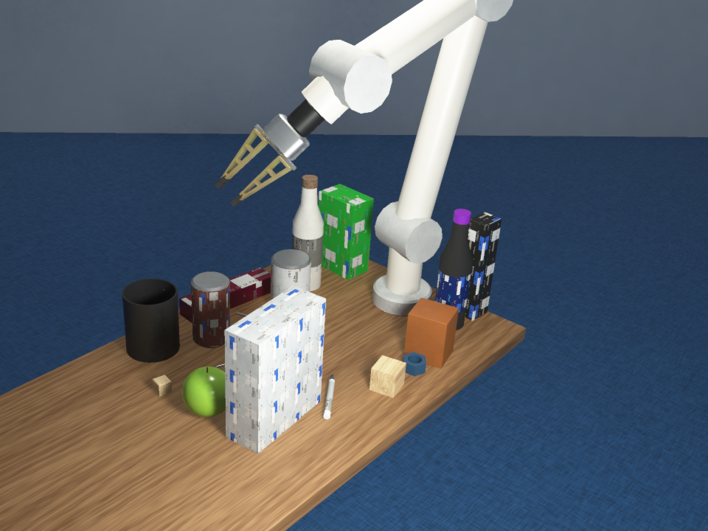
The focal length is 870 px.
Q: Which of point (299, 468) or the box at (431, 331) is the shorter distance from the camera? Tell me briefly.
A: Looks like point (299, 468).
Q: checking depth order, the block at (161, 385) or point (504, 253) nearer the camera? Tell me briefly.
A: Pretty sure it's the block at (161, 385).
Q: What's the distance to point (191, 15) from the camera position? No need to be exact. Tell me briefly.
A: Point (191, 15) sits about 4.2m away.
Q: Work out how far the box at (431, 331) is from the block at (161, 385). No need to be exact. Tell me briefly.
A: Looks like 0.5m.
